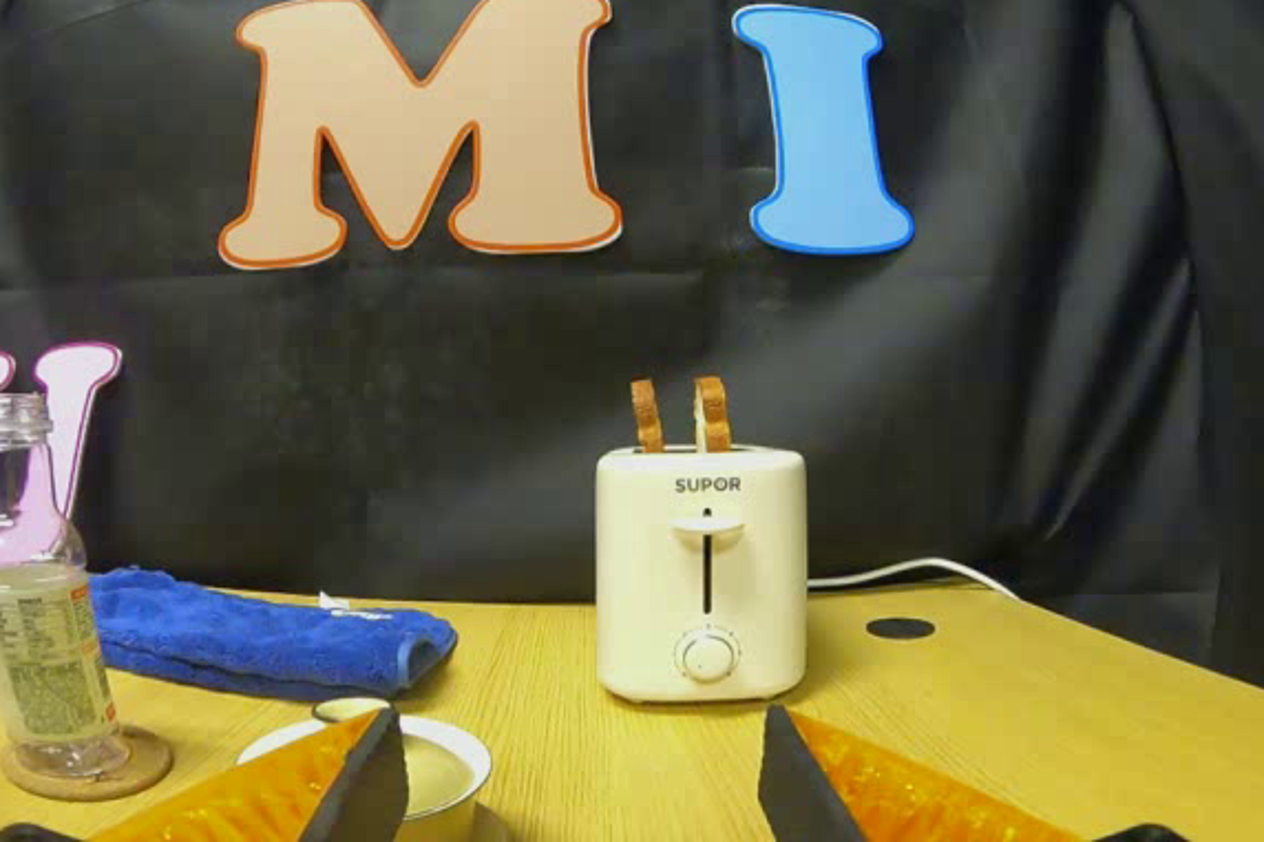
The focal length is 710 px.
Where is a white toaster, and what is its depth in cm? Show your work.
Position in the image: (699, 507)
Edges: (597, 574), (807, 574)
Size in the image = 807 - 597 = 210 px
Actual size ≈ 12.5 cm
Depth = focal length · actual size / size in the image = 710 · 12.5 / 210 = 42.3 cm
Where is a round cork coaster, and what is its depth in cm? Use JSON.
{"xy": [149, 761], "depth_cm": 26.6}
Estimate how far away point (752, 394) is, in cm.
64.8
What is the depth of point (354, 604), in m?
0.650
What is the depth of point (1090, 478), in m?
0.606
